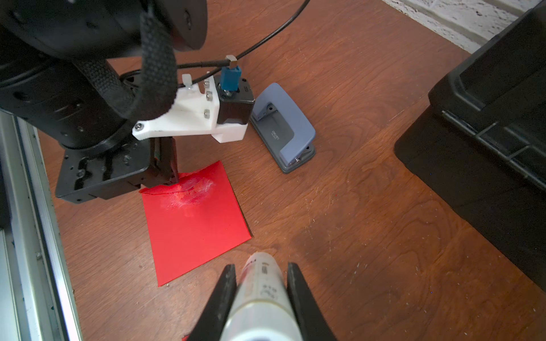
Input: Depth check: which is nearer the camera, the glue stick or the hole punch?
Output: Going with the glue stick.
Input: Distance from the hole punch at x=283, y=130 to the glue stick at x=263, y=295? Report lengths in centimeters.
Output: It's about 23.3 cm.
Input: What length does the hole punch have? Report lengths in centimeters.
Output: Looks like 10.9 cm.
